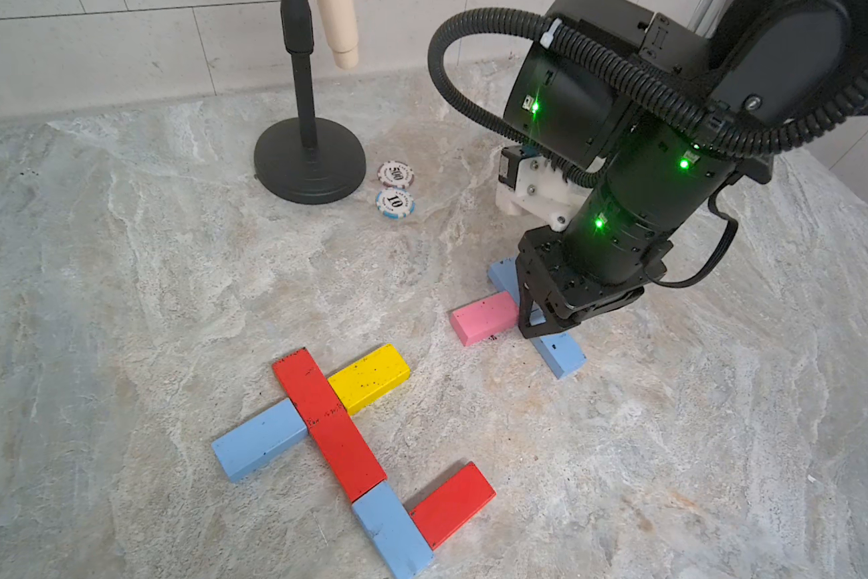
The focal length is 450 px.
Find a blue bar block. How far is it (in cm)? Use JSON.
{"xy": [561, 353], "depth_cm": 39.9}
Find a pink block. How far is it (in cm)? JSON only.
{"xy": [489, 316], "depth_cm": 40.3}
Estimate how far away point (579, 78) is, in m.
0.239
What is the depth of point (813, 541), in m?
0.362
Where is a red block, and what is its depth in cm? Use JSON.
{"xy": [334, 431], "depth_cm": 33.1}
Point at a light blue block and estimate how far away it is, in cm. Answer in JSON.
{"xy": [378, 509], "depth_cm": 31.0}
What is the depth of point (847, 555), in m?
0.360
